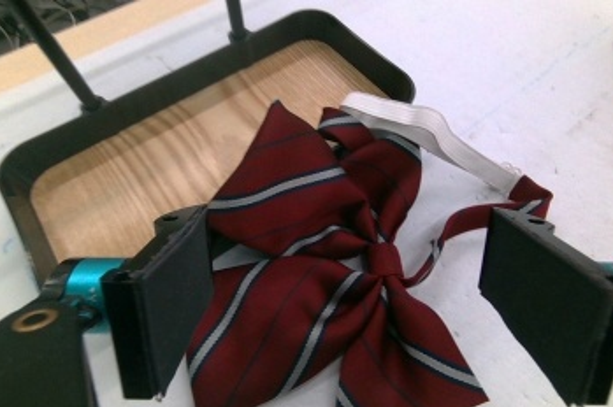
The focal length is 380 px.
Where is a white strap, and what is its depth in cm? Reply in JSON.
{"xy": [417, 121], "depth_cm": 16.7}
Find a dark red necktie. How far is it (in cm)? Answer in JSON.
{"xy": [313, 200], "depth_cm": 17.0}
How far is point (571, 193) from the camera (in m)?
0.201
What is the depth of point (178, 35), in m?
0.267
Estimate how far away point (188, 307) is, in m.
0.085
